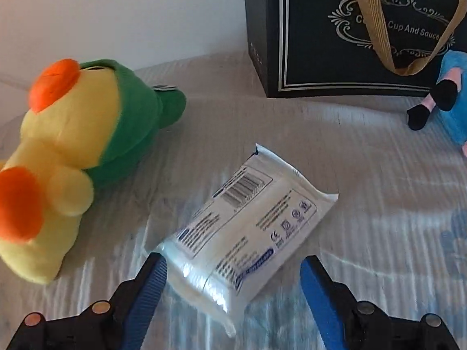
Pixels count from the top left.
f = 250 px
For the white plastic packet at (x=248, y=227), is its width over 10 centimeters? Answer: Nope
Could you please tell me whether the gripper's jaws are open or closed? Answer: The gripper's jaws are open, with a gap between them.
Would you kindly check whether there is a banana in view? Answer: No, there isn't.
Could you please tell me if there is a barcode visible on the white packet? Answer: Yes, there is.
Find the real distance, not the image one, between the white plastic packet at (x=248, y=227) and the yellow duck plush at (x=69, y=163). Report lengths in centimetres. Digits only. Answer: 11.4
